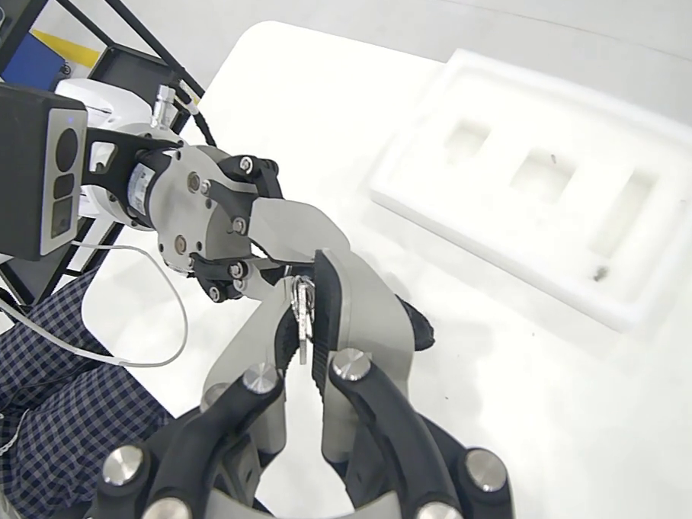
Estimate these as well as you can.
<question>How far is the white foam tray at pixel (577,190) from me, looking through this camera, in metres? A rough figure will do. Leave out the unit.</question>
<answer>0.37</answer>
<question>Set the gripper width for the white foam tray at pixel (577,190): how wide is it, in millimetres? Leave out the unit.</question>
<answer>212</answer>
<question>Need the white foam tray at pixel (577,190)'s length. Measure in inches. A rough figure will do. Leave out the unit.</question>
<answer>13</answer>
